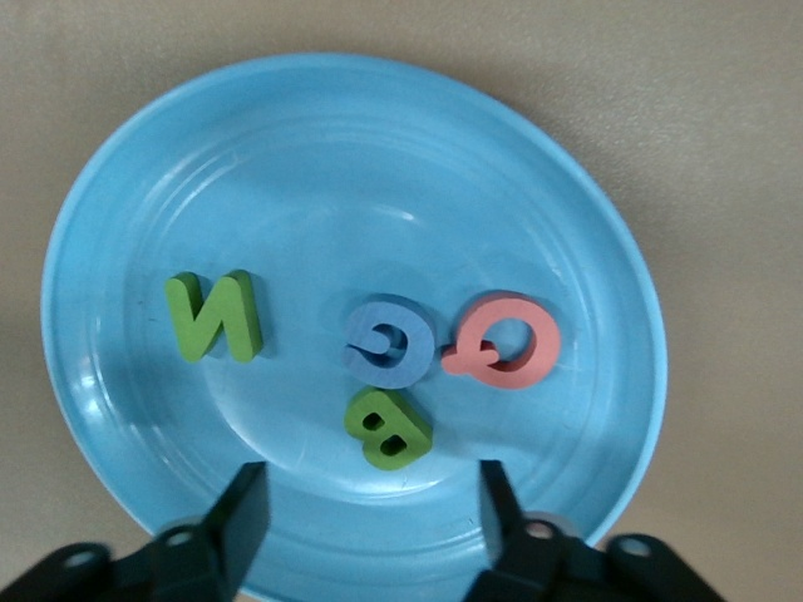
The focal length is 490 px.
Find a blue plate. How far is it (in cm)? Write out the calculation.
Location: (341, 178)
Endpoints: (43, 327), (661, 327)
Size in the image = 661 - 43 = 618 px
Physical size ≈ 19.0 cm
Depth = focal length * physical size / size in the image = 490 * 19.0 / 618 = 15.1 cm
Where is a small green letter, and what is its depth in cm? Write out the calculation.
Location: (230, 310)
Endpoints: (173, 325), (255, 309)
Size in the image = sqrt((255 - 173)^2 + (325 - 309)^2) = 84 px
Physical size ≈ 3.0 cm
Depth = focal length * physical size / size in the image = 490 * 3.0 / 84 = 17.5 cm
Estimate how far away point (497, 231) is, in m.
0.145
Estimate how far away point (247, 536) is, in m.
0.133
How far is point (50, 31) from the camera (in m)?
0.149
